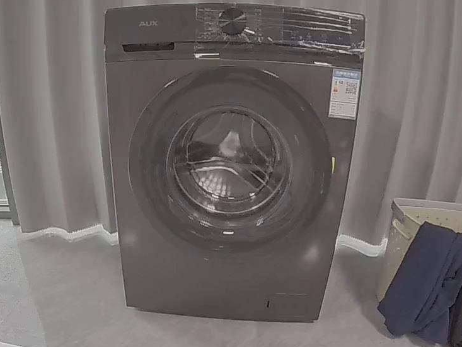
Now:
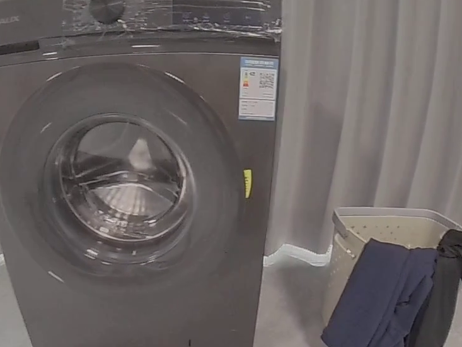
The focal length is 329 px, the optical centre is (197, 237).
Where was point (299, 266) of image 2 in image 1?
[355, 255]
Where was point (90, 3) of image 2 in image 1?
[218, 17]
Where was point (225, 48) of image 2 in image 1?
[322, 60]
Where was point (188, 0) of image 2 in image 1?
[295, 21]
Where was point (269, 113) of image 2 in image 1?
[351, 114]
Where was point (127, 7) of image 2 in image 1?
[248, 23]
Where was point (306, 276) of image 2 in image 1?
[361, 263]
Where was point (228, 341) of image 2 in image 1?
[302, 303]
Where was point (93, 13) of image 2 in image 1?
[221, 26]
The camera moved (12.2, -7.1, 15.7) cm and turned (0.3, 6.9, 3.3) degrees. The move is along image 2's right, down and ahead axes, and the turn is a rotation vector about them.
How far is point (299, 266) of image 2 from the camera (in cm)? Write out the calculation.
In image 1: (355, 255)
Lens distortion: too large to triangulate
Estimated depth ≈ 128.2 cm
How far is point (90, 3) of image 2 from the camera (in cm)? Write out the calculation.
In image 1: (218, 17)
Lens distortion: too large to triangulate
Estimated depth ≈ 46.3 cm
